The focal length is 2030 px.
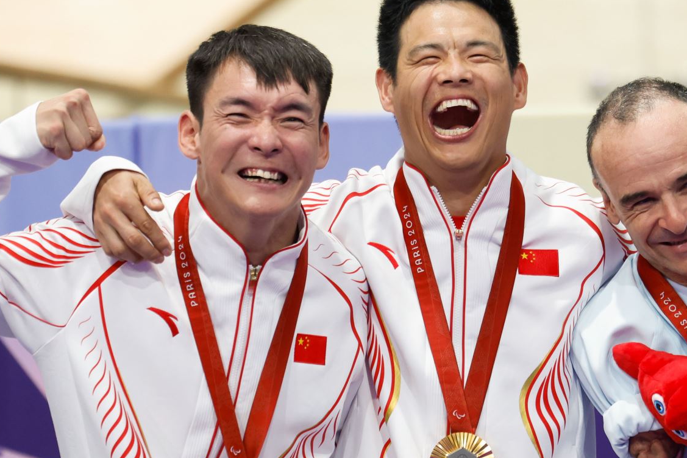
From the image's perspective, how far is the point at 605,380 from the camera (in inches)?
184

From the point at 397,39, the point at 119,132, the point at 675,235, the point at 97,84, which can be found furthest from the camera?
the point at 97,84

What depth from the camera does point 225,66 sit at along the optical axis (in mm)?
4781

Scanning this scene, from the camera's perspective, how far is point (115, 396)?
15.2 feet

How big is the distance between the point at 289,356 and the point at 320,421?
196 mm

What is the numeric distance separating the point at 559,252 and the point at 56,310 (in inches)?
51.9

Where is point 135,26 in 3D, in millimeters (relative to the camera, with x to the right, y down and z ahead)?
(-1263, -1232, 12417)

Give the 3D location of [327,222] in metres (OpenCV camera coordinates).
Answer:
(-0.04, -0.02, 5.39)

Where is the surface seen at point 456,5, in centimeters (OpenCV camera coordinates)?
(30, -59, 531)

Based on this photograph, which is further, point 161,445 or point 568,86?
point 568,86

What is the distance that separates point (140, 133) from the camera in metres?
6.87

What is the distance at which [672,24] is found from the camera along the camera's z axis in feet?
42.2

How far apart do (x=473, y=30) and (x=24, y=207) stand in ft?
7.23

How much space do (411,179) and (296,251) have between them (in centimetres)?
54

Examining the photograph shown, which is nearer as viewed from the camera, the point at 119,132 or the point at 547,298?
the point at 547,298

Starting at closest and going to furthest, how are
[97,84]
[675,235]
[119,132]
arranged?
[675,235]
[119,132]
[97,84]

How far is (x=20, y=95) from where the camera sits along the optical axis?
11.7 m

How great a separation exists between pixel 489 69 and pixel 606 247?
56 centimetres

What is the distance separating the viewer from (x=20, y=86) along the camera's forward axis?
1173cm

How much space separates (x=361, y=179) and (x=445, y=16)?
0.54 metres

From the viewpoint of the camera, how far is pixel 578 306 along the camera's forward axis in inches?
201

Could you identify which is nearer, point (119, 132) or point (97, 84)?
point (119, 132)

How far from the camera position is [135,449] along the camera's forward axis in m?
4.57
